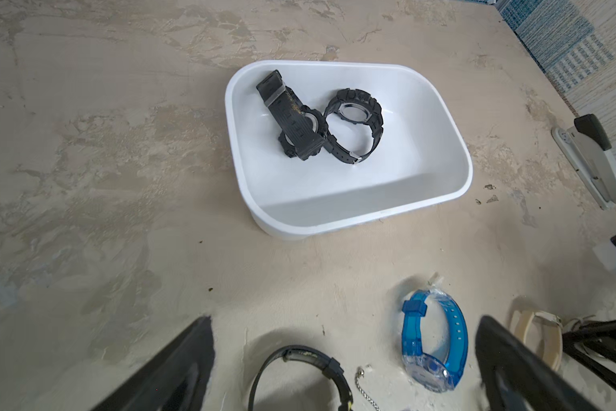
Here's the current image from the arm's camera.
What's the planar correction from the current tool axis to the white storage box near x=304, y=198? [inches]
1.7 in to the left, 2.2 in down

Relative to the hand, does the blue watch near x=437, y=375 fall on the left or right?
right

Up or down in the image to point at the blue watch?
down

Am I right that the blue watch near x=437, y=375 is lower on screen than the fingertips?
yes

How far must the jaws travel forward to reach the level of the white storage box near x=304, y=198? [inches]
6.9 in

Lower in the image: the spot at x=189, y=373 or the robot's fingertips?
the spot at x=189, y=373

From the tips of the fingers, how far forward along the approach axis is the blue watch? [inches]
2.5 in

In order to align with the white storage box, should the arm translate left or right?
left

